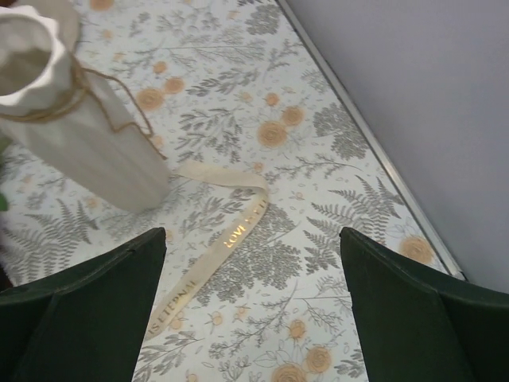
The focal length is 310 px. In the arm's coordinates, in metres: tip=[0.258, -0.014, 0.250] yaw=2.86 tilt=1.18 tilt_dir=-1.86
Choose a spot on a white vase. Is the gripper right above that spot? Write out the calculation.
White vase: at (117, 165)
Going straight down, the gripper lands at: (254, 269)
Gap right in the image ≈ -0.118 m
Gap up in the image ≈ 0.078 m
Image right, in the arm's axes = (cos(yaw), sin(yaw)) = (cos(2.86), sin(2.86)) = (-0.961, 0.278)
Image up, in the arm's axes = (-sin(yaw), cos(yaw)) = (-0.278, -0.961)
Move = gap right · image right + gap up · image up = -0.118 · (-0.961, 0.278) + 0.078 · (-0.278, -0.961) = (0.092, -0.108) m
Target = tip + move = (0.258, -0.014) + (0.092, -0.108) = (0.350, -0.122) m
Length of the move = √(0.092² + (-0.108)²) = 0.142 m
Lined up (within 0.02 m)? 0.142 ≥ 0.02, so no
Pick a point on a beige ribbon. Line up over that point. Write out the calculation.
Beige ribbon: at (234, 235)
Going straight down, the gripper lands at: (254, 269)
Gap right in the image ≈ -0.026 m
Gap up in the image ≈ 0.042 m
Image right, in the arm's axes = (cos(yaw), sin(yaw)) = (cos(2.86), sin(2.86)) = (-0.961, 0.278)
Image up, in the arm's axes = (-sin(yaw), cos(yaw)) = (-0.278, -0.961)
Move = gap right · image right + gap up · image up = -0.026 · (-0.961, 0.278) + 0.042 · (-0.278, -0.961) = (0.013, -0.048) m
Target = tip + move = (0.258, -0.014) + (0.013, -0.048) = (0.271, -0.062) m
Length of the move = √(0.013² + (-0.048)²) = 0.050 m
Already lined up (within 0.02 m)? 0.050 ≥ 0.02, so no
